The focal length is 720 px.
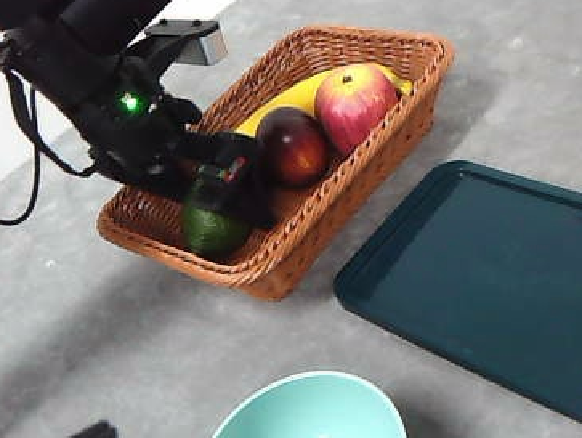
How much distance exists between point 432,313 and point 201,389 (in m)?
0.173

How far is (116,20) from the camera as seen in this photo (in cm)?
48.4

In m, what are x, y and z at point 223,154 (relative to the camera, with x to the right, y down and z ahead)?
(-0.049, -0.047, 0.554)

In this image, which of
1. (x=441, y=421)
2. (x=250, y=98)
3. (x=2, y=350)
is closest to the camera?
(x=441, y=421)

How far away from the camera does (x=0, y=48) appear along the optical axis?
0.489m

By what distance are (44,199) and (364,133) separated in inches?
14.67

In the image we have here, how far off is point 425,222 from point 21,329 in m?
0.354

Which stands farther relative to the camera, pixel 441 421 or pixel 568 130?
pixel 568 130

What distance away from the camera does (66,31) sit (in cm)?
47.8

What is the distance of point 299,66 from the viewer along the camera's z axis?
0.733 metres

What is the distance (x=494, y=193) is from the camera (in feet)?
1.804

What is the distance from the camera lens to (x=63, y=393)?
22.35 inches

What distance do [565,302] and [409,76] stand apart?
0.279 meters

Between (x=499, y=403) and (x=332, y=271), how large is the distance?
7.03 inches

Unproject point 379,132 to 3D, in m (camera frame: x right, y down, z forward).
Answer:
(0.068, -0.067, 0.560)

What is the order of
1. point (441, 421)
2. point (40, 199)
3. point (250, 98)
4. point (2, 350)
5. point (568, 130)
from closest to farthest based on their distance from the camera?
point (441, 421)
point (568, 130)
point (2, 350)
point (250, 98)
point (40, 199)

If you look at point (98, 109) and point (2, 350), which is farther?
point (2, 350)

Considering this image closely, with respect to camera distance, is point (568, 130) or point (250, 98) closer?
point (568, 130)

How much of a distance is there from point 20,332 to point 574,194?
1.534ft

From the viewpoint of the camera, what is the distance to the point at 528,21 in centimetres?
71.8

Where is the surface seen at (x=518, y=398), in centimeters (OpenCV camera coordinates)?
(13.7, 10.9, 42.0)

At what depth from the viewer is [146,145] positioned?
1.720 feet

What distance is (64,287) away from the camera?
0.664 metres
